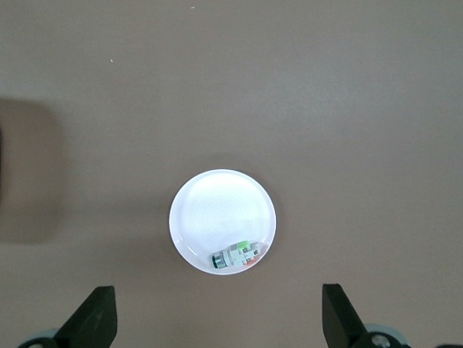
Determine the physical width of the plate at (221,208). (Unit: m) 0.184 m
